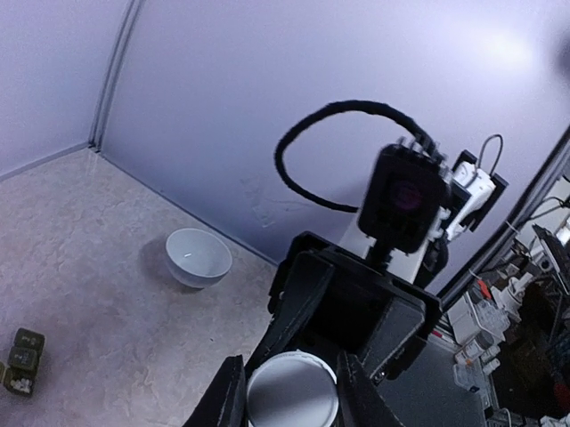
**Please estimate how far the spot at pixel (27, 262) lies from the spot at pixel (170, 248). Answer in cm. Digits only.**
25.6

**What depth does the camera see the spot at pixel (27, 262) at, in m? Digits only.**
0.384

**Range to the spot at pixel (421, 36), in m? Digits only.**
0.506

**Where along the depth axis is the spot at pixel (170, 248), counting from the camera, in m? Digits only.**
0.511

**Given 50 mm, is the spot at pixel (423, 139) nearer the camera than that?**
no

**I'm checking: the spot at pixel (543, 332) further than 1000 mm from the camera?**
yes

